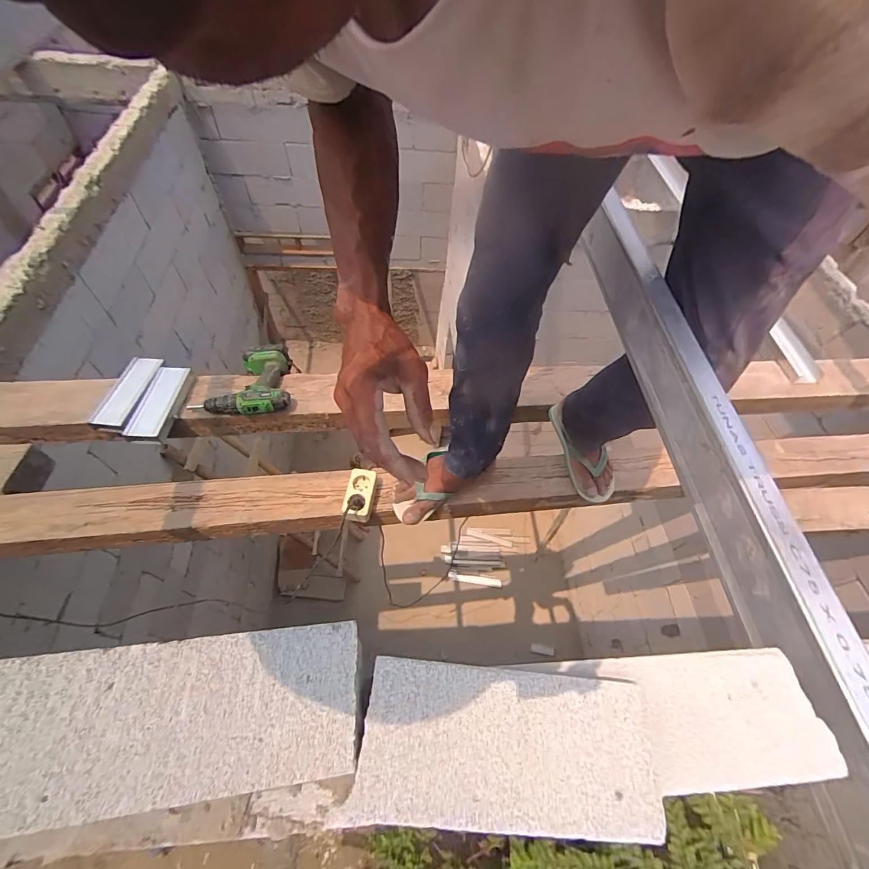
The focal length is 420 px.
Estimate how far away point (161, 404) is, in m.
0.962
